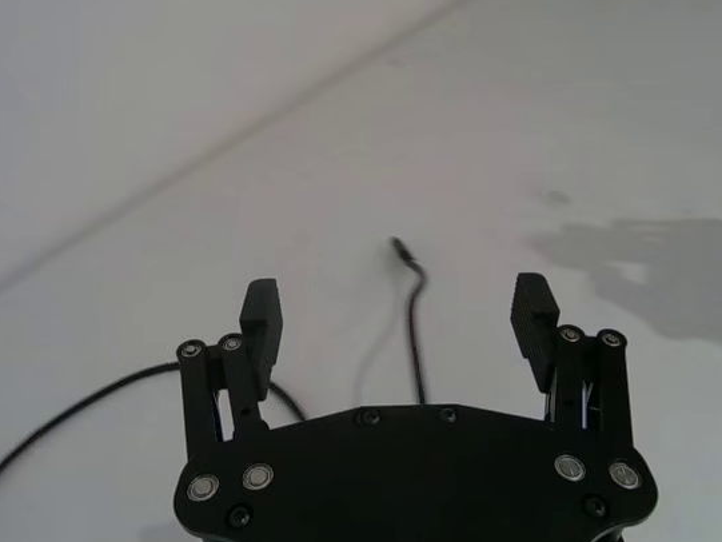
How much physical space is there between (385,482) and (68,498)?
1.001 ft

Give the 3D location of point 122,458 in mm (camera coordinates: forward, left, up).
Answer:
(344, 154, -121)

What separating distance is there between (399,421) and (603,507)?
43mm

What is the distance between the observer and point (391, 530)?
0.313ft

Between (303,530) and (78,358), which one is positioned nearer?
(303,530)

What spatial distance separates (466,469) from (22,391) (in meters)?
0.387

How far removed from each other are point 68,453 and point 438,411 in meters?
0.323

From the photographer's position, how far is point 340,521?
0.319 feet

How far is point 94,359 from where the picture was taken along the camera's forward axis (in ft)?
1.311

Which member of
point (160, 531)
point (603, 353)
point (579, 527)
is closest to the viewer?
point (579, 527)

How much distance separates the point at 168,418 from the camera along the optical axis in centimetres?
36.3

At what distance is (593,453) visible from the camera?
0.350 ft

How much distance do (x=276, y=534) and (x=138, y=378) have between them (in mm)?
325

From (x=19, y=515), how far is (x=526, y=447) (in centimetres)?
33.8

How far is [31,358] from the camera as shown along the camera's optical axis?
1.326 feet

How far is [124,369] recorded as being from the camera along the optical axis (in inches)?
15.40

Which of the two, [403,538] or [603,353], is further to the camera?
[603,353]

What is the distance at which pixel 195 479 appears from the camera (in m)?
0.108

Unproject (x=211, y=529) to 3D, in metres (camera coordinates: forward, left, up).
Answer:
(0.098, 0.028, -0.048)

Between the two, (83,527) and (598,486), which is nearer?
(598,486)

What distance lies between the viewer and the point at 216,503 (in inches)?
4.03

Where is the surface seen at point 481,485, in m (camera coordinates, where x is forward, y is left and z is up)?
(0.101, -0.023, -0.042)

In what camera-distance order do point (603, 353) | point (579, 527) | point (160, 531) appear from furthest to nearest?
1. point (160, 531)
2. point (603, 353)
3. point (579, 527)
